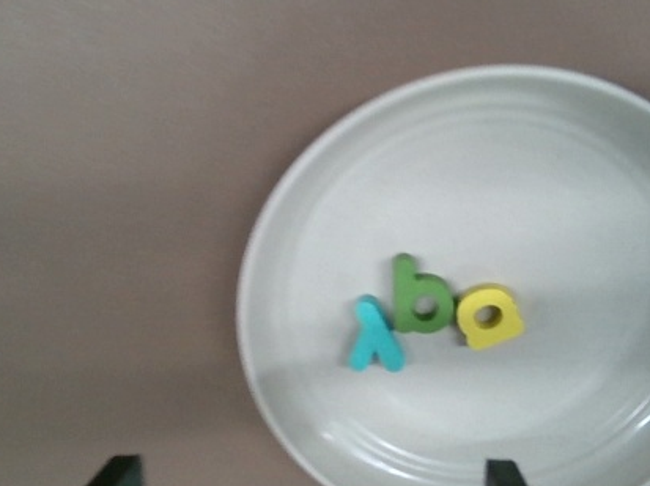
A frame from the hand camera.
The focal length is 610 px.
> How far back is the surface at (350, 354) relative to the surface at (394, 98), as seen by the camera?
2.0 in
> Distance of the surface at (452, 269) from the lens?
9.8 in
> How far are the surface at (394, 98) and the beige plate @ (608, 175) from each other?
3.5 in
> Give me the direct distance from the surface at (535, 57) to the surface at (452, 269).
3.5 in
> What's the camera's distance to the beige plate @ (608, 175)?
8.9 in
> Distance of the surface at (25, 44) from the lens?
9.6 in
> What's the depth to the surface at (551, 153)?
9.0 in
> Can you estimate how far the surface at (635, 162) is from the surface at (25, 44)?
9.3 in
